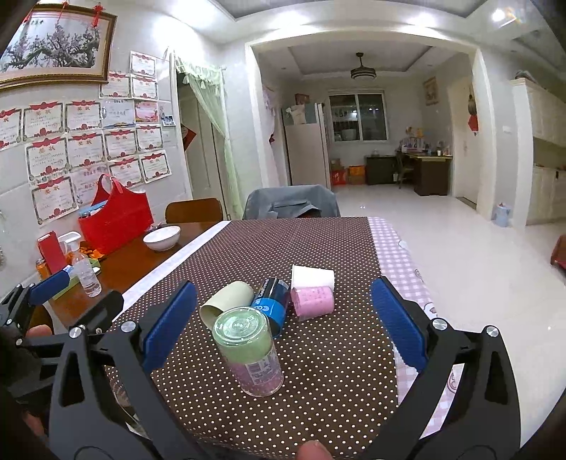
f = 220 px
The dotted brown tablecloth near column 339, row 357 appears at a camera distance of 28.3 cm.
The white cup near column 311, row 276 sits 41.7 cm from the camera.
The dotted brown tablecloth near column 339, row 357 and the pink checked cloth near column 399, row 262 sit about 32.1 cm from each other.
The estimated depth of the pink checked cloth near column 399, row 262 from the camera is 50.1 cm.
The pink cup near column 313, row 300 sits 35.9 cm from the camera.
The point at column 274, row 69 lies at roughly 338.1 cm from the camera.
The direct distance between the white cup near column 311, row 276 and the pink cup near column 313, row 300 works out to 6.4 cm.
The estimated depth of the point at column 186, row 290 from the camera is 9.8 cm.
